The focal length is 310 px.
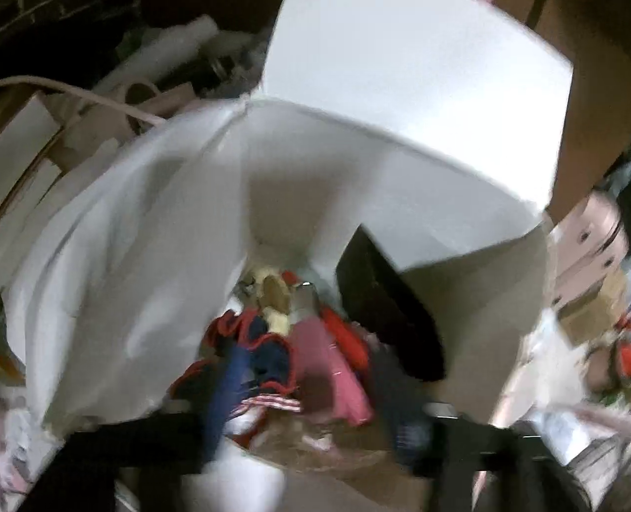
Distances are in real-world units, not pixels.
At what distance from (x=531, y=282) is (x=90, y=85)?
1.610 feet

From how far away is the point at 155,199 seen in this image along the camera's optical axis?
9.6 centimetres

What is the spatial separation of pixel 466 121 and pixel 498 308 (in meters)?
0.085

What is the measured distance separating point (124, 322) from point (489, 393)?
0.457 feet

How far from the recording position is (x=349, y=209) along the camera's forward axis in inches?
6.49

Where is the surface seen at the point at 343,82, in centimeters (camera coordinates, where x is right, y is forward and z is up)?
(1.1, 10.3, 6.7)

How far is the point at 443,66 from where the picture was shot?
0.092 metres

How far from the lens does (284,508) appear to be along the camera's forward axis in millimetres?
153

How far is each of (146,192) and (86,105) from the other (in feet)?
0.550

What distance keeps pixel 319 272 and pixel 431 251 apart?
0.091 m

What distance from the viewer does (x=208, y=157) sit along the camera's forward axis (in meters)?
0.109

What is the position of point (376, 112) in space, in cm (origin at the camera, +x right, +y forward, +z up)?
(2.4, 10.8, 5.6)

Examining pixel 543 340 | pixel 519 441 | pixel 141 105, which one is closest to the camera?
pixel 519 441

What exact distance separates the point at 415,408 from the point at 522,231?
0.107 m

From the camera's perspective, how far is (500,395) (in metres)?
0.084

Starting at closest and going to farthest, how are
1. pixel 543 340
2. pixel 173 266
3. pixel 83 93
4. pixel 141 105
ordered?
1. pixel 173 266
2. pixel 83 93
3. pixel 141 105
4. pixel 543 340

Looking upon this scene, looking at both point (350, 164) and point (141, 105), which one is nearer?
point (350, 164)

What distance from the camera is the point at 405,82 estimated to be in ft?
0.324

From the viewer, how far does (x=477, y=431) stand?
63mm

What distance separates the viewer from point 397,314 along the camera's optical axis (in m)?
0.170

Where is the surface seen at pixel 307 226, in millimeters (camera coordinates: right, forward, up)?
(-5, 191, 19)

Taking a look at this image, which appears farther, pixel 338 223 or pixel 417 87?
pixel 338 223

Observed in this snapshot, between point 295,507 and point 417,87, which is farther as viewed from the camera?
point 295,507
